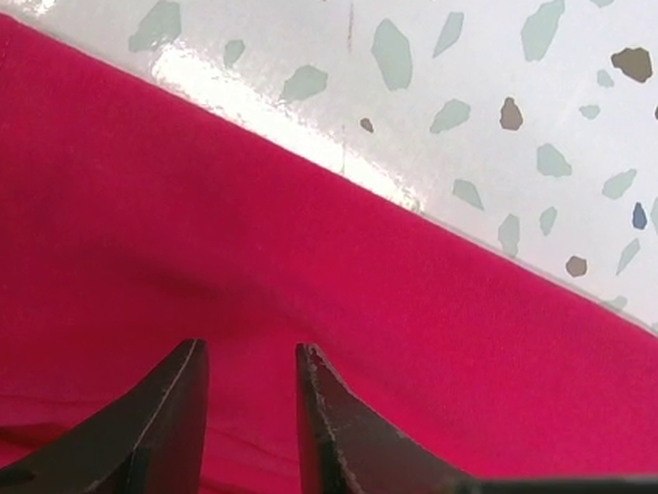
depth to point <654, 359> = 247 mm
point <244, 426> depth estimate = 189 mm
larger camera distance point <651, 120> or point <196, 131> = Point <651, 120>
